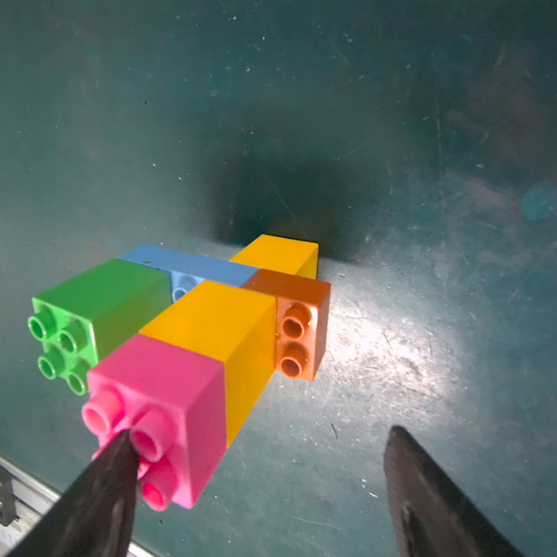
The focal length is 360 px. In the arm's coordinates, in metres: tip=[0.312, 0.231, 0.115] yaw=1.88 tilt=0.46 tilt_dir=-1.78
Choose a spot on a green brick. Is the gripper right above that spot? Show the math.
Green brick: at (111, 294)
Where the gripper would land: (292, 376)
Error right in the image ~ -0.063 m
Error up in the image ~ 0.027 m
Image right, in the arm's axes = (cos(yaw), sin(yaw)) = (cos(1.88), sin(1.88)) = (-0.304, 0.953)
Image up, in the arm's axes = (-sin(yaw), cos(yaw)) = (-0.953, -0.304)
Move = error right * image right + error up * image up = -0.063 * (-0.304, 0.953) + 0.027 * (-0.953, -0.304) = (-0.007, -0.068) m
Goal = tip + move = (0.312, 0.231) + (-0.007, -0.068) = (0.305, 0.163) m
Distance to move = sqrt((-0.007)**2 + (-0.068)**2) = 0.068 m
Lined up (within 0.02 m)? 0.068 >= 0.02, so no
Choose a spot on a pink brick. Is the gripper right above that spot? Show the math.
Pink brick: at (171, 392)
Where the gripper would land: (292, 376)
Error right in the image ~ -0.015 m
Error up in the image ~ 0.022 m, after correcting for the viewing angle (in raw pixels, the point is below the landing spot)
Image right, in the arm's axes = (cos(yaw), sin(yaw)) = (cos(1.88), sin(1.88)) = (-0.304, 0.953)
Image up, in the arm's axes = (-sin(yaw), cos(yaw)) = (-0.953, -0.304)
Move = error right * image right + error up * image up = -0.015 * (-0.304, 0.953) + 0.022 * (-0.953, -0.304) = (-0.016, -0.021) m
Goal = tip + move = (0.312, 0.231) + (-0.016, -0.021) = (0.296, 0.210) m
Distance to move = sqrt((-0.016)**2 + (-0.021)**2) = 0.026 m
Lined up (within 0.02 m)? 0.026 >= 0.02, so no
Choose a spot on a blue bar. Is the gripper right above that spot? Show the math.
Blue bar: at (187, 260)
Where the gripper would land: (292, 376)
Error right in the image ~ -0.052 m
Error up in the image ~ 0.032 m
Image right, in the arm's axes = (cos(yaw), sin(yaw)) = (cos(1.88), sin(1.88)) = (-0.304, 0.953)
Image up, in the arm's axes = (-sin(yaw), cos(yaw)) = (-0.953, -0.304)
Move = error right * image right + error up * image up = -0.052 * (-0.304, 0.953) + 0.032 * (-0.953, -0.304) = (-0.015, -0.059) m
Goal = tip + move = (0.312, 0.231) + (-0.015, -0.059) = (0.297, 0.172) m
Distance to move = sqrt((-0.015)**2 + (-0.059)**2) = 0.061 m
Lined up (within 0.02 m)? 0.061 >= 0.02, so no
